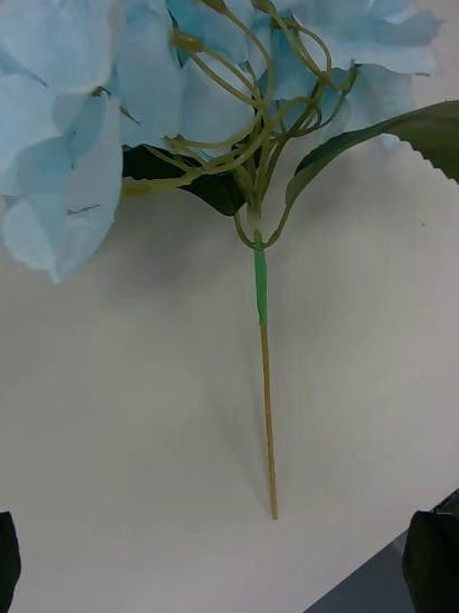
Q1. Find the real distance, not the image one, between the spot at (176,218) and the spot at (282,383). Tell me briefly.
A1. approx 0.105 m

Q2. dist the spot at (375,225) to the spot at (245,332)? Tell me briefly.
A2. Approximately 0.091 m.

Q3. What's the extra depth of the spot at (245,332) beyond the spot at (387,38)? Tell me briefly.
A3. Close to 0.063 m.

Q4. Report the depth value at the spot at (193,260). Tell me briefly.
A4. Estimated at 0.210 m.

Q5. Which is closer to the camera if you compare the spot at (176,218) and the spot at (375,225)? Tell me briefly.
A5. Looks like the spot at (176,218).

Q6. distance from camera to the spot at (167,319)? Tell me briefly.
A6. The camera is 0.212 m from the spot at (167,319).

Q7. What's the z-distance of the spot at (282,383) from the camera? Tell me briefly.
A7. I'd estimate 0.239 m.

